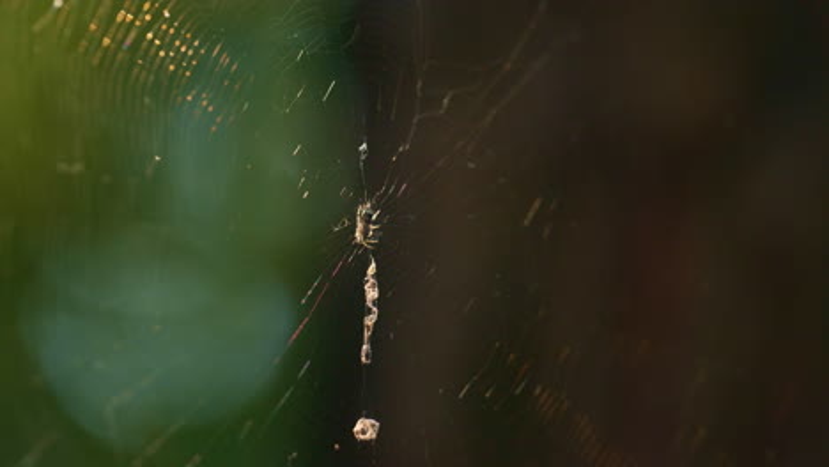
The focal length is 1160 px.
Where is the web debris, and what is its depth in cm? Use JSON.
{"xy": [369, 312], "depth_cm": 21.0}
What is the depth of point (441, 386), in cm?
19.2
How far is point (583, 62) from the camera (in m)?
0.20
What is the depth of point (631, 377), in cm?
20.2
